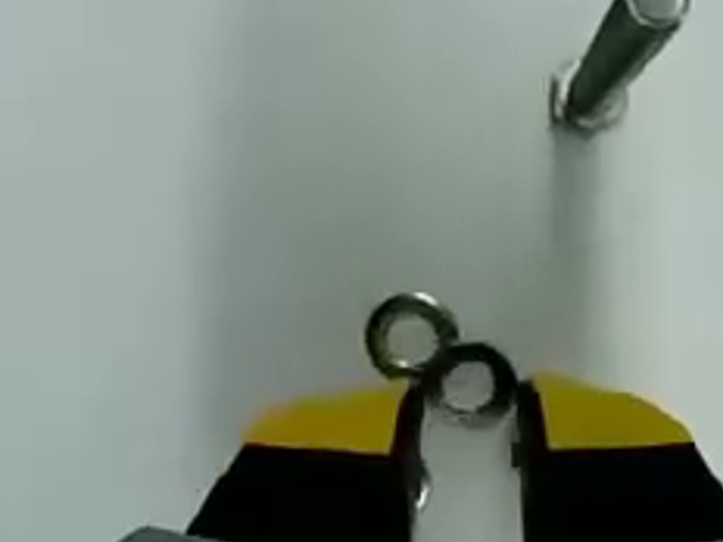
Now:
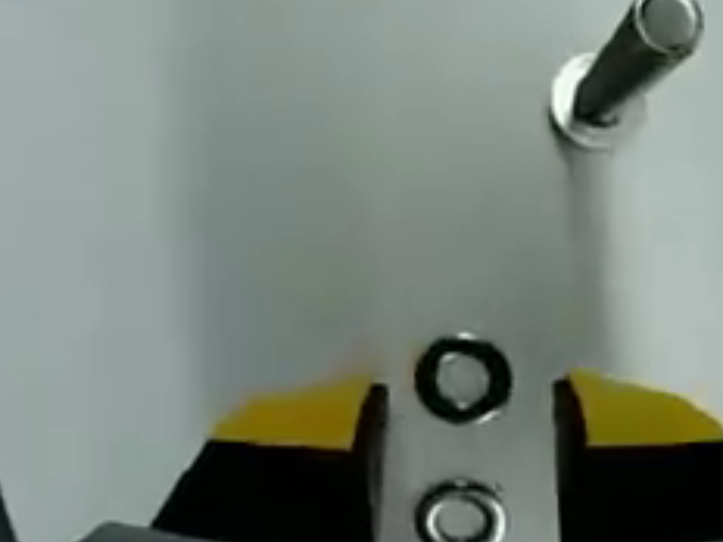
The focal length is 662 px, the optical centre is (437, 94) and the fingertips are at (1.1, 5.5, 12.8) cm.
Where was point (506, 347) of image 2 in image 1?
[467, 319]
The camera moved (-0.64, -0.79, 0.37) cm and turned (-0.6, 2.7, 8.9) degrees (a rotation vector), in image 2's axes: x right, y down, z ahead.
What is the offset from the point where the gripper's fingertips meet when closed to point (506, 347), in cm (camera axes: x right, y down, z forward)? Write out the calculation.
In image 1: (467, 319)
Lens distortion: too large to triangulate
Depth by eye ≈ 12.8 cm
Right of the camera ≈ 1.4 cm
Down from the camera ≈ 5.2 cm
From the fingertips = (right, down, depth) − fingertips = (1.4, 5.2, 12.8) − (1.1, 5.5, 12.8) = (0.3, -0.3, 0.0) cm
Would the fingertips close on that exact spot? yes
